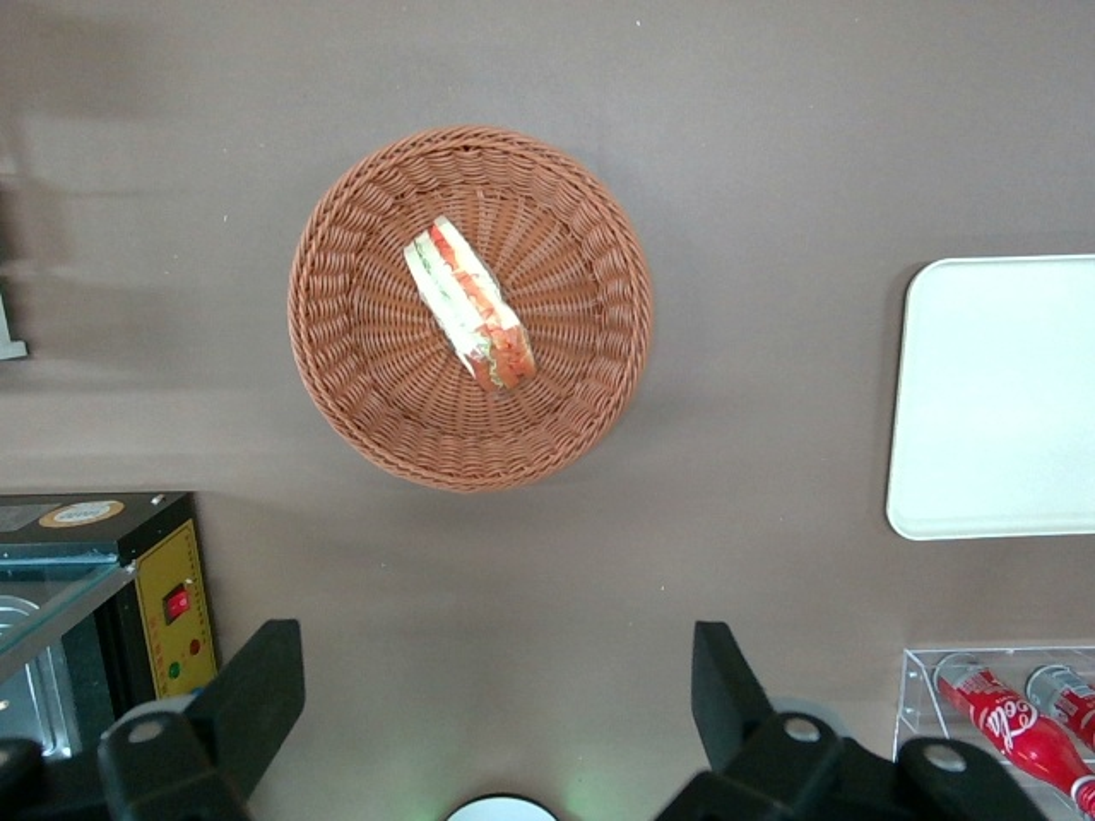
Prompt: What's smaller in real life, the wicker basket at (349,411) or the sandwich?
a: the sandwich
b: the wicker basket
Response: a

Prompt: Using the wrist camera's axes, express the position of the wicker basket at (349,411) relative to the sandwich at (471,300) as left/right, up/down and forward/back distances.
a: left 112 mm; up 80 mm; forward 76 mm
b: right 112 mm; up 80 mm; forward 76 mm
c: left 112 mm; down 80 mm; forward 76 mm
d: right 112 mm; down 80 mm; forward 76 mm
Response: c

Prompt: Is the cream tray at (1001,402) positioned on the right or on the left of the wicker basket at (349,411), as seen in the image?
a: right
b: left
Response: a

